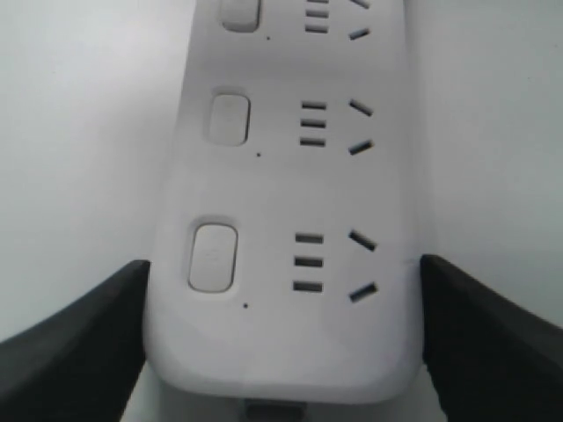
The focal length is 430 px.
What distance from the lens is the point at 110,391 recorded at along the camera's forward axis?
0.092 m

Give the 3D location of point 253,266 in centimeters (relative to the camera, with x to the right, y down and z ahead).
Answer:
(-0.6, 1.8, 10.5)

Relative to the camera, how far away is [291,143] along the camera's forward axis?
0.118 meters

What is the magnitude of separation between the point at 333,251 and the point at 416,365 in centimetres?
3.2

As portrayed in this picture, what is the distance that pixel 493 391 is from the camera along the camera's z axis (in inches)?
3.30

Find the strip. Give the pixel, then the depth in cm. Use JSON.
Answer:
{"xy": [281, 334], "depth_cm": 9.9}

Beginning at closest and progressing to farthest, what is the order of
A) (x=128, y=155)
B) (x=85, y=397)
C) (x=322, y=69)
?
(x=85, y=397) → (x=322, y=69) → (x=128, y=155)

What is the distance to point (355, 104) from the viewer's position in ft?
0.413

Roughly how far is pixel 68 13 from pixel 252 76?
105 mm

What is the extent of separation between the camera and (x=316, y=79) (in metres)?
0.127

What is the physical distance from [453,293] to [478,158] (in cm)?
8.5

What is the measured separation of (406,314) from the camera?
10.4 cm

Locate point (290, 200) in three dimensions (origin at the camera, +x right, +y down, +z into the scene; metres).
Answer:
(0.003, 0.002, 0.112)

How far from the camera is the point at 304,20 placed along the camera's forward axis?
5.30 inches

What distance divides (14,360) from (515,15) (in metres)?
0.220

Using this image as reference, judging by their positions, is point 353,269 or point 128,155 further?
point 128,155

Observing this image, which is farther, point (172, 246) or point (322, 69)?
point (322, 69)

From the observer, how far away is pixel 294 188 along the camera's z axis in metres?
0.113
